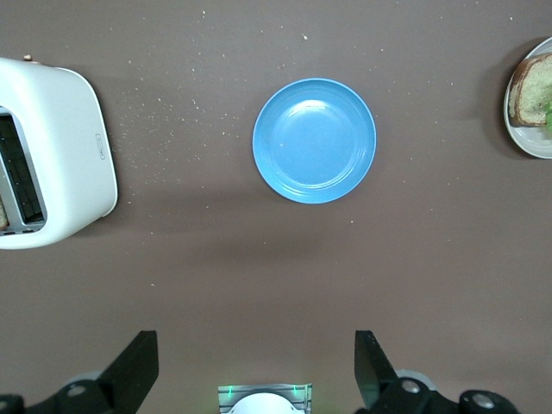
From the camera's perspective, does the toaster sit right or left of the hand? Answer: left
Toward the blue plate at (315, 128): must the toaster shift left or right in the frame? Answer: right
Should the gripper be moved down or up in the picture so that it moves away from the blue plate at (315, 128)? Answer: down
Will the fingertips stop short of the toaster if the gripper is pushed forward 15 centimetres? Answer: yes
